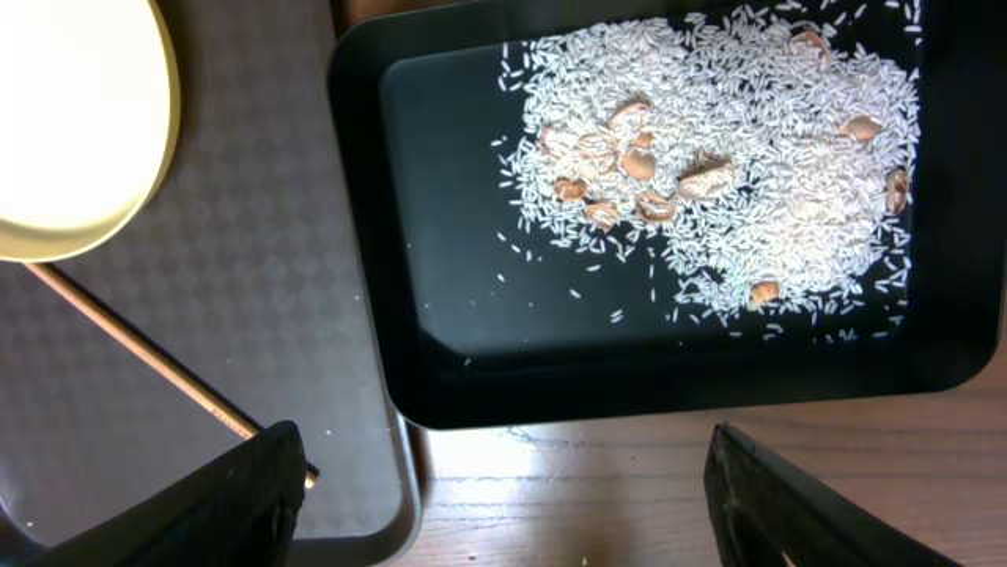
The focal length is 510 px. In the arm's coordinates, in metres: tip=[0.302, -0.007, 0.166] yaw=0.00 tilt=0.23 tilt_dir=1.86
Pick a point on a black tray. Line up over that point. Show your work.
Black tray: pixel (420, 109)
Spot straight below the gripper: (522, 278)
Offset right in the picture: about -0.051 m
Offset up in the picture: about 0.084 m
Picture right, in the arm's axes = (cos(yaw), sin(yaw)) = (cos(0.00), sin(0.00)) = (1.000, 0.000)
Picture up, in the arm's axes = (-sin(yaw), cos(yaw)) = (0.000, 1.000)
Move = offset right * picture right + offset up * picture up = -0.051 * (1.000, 0.000) + 0.084 * (0.000, 1.000) = (-0.051, 0.084) m
New position = tip + move = (0.302, -0.007) + (-0.051, 0.084) = (0.251, 0.077) m
Distance to move = sqrt((-0.051)^2 + 0.084^2) = 0.098 m
Lined up to begin with (within 0.02 m)? 0.098 >= 0.02, so no
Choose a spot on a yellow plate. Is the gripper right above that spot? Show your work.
Yellow plate: pixel (88, 118)
Spot straight below the gripper: (522, 278)
Offset right in the picture: about -0.227 m
Offset up in the picture: about 0.080 m
Picture right, in the arm's axes = (cos(yaw), sin(yaw)) = (cos(0.00), sin(0.00)) = (1.000, 0.000)
Picture up, in the arm's axes = (-sin(yaw), cos(yaw)) = (0.000, 1.000)
Move = offset right * picture right + offset up * picture up = -0.227 * (1.000, 0.000) + 0.080 * (0.000, 1.000) = (-0.227, 0.080) m
New position = tip + move = (0.302, -0.007) + (-0.227, 0.080) = (0.075, 0.073) m
Distance to move = sqrt((-0.227)^2 + 0.080^2) = 0.241 m
Lined up (within 0.02 m)? 0.241 >= 0.02, so no
